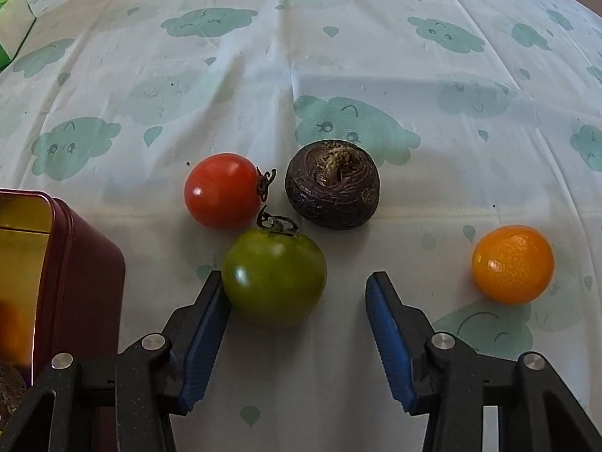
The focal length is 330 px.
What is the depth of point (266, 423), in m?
0.099
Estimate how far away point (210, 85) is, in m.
0.173
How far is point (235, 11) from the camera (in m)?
0.214
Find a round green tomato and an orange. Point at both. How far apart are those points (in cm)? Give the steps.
Round green tomato: pixel (271, 274), depth ≈ 9.6 cm
Orange: pixel (512, 260), depth ≈ 10.5 cm
Gap in the image plane ≈ 9.1 cm
Depth gap = 10.5 − 9.6 = 0.9 cm
Straight-line distance = √(gap in the image plane² + depth gap²) = √(9.1² + 0.9²) = 9.1 cm
